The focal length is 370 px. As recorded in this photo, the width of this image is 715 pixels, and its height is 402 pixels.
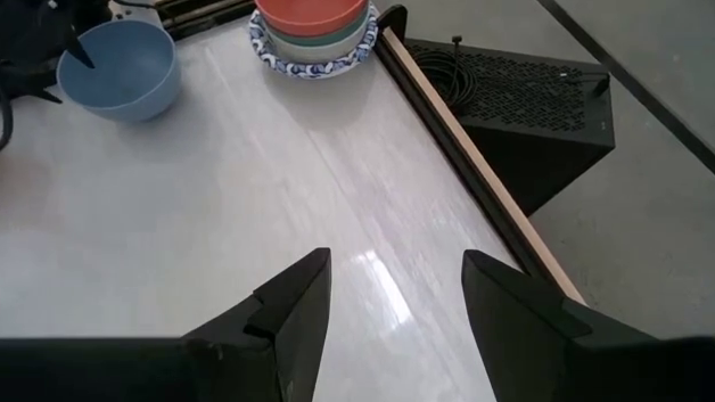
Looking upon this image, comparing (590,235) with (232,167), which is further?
(590,235)

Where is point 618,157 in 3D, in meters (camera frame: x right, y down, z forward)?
(1.040, -0.172, 1.444)

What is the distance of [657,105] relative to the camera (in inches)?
60.74

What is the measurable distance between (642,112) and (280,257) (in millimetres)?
1742

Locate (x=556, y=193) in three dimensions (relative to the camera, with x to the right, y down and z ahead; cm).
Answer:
(57.4, -2.3, 105.3)

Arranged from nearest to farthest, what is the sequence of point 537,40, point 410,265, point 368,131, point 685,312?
point 410,265 < point 368,131 < point 685,312 < point 537,40

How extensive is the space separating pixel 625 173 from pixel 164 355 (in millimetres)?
1751

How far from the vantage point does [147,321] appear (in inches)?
16.59

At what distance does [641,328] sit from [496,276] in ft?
4.901

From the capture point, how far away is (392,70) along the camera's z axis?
554mm

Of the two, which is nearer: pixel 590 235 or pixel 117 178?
pixel 117 178

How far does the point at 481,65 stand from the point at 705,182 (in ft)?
3.937

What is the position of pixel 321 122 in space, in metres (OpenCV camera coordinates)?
(-0.051, -0.113, 0.530)

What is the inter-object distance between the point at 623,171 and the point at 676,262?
1.226ft

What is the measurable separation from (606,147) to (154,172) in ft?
2.971

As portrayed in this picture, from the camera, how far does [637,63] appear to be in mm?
1624

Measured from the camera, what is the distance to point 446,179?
49.6 centimetres

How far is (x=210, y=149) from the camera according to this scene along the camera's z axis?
510 mm

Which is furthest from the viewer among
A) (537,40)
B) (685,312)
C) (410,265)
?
(537,40)

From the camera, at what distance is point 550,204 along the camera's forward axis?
136.4cm

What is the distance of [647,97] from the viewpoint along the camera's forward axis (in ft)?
5.105

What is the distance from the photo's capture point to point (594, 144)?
2.690ft

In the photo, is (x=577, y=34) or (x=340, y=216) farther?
(x=577, y=34)
